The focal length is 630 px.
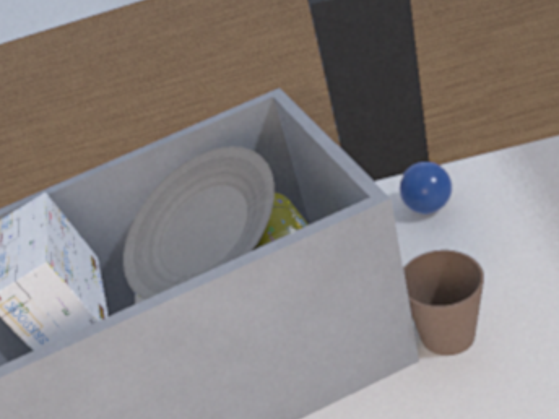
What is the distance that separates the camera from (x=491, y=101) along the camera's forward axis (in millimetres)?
2658

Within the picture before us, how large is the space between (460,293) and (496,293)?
0.06 m

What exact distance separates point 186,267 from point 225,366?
116mm

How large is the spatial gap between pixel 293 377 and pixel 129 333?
0.18m

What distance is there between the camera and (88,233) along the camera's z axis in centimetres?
72.3

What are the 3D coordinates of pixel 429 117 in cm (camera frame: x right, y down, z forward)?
(62.2, -37.8, 268.1)

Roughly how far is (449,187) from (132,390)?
1.544 feet

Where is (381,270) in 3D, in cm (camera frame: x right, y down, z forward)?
(9.1, 5.5, 56.8)

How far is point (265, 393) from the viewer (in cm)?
59.8

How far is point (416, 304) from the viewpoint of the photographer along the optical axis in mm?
606

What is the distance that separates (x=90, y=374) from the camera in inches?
19.97

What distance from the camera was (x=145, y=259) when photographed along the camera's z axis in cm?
65.4

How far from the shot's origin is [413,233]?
0.81m

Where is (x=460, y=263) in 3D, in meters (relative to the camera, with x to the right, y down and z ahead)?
(0.184, 0.056, 0.650)

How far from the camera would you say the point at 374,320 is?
60.0 cm

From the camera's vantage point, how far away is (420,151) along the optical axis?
2.33 meters

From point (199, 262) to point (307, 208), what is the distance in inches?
8.81
